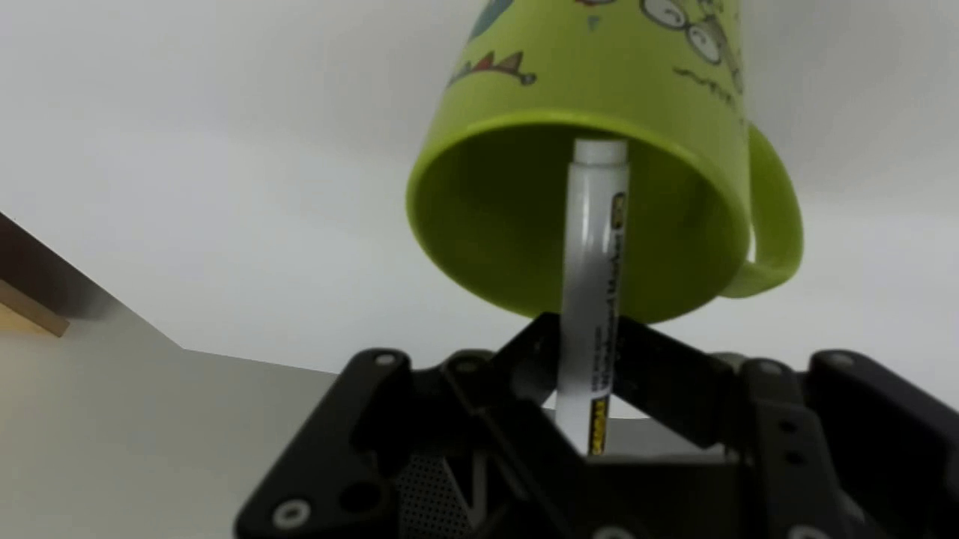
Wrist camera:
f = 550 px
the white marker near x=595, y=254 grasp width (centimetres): 1.4
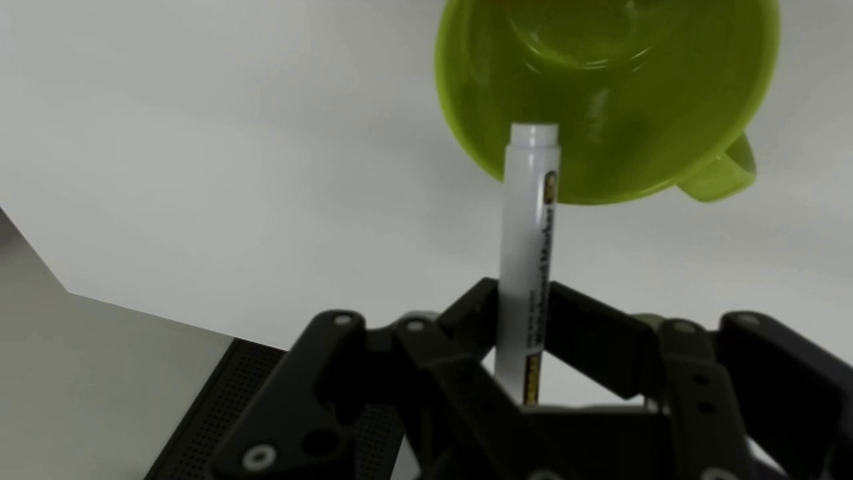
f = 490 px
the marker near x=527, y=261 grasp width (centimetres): 1.4
